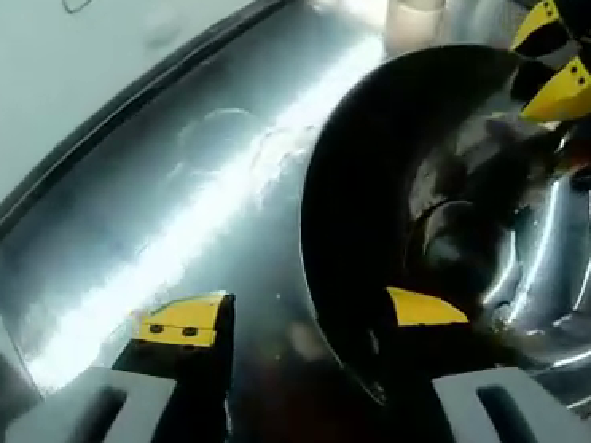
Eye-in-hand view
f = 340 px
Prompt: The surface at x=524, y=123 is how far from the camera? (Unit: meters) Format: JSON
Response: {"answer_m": 0.158}

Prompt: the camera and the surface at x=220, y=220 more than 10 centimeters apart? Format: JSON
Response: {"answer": true}

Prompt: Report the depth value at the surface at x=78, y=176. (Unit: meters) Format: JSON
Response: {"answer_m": 0.239}

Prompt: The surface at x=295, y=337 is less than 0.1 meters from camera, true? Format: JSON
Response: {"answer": false}

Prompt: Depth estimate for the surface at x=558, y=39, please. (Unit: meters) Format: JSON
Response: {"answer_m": 0.144}

